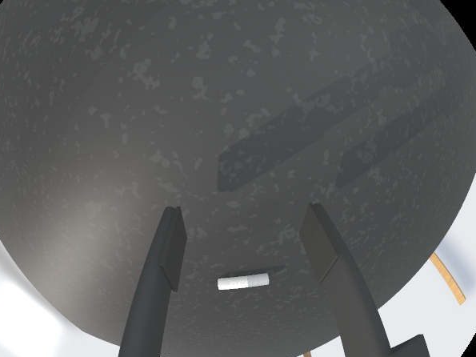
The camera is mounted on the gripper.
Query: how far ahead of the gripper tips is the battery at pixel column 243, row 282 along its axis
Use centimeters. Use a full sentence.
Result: The gripper's remaining advance to be level with the battery at pixel column 243, row 282 is 0.6 centimeters.
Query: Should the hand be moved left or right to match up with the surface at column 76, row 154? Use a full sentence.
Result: Relative to my fingers, the surface at column 76, row 154 is on my left.
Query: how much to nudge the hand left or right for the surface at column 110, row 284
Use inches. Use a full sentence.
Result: The side offset from the fingertips to the surface at column 110, row 284 works out to 5.7 inches to the left.
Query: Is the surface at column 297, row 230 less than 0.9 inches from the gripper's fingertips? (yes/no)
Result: no
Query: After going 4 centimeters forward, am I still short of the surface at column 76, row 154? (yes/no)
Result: no
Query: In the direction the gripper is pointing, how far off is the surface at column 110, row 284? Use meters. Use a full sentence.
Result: The forward distance from the fingertips along the tool axis to the surface at column 110, row 284 is 0.011 meters.
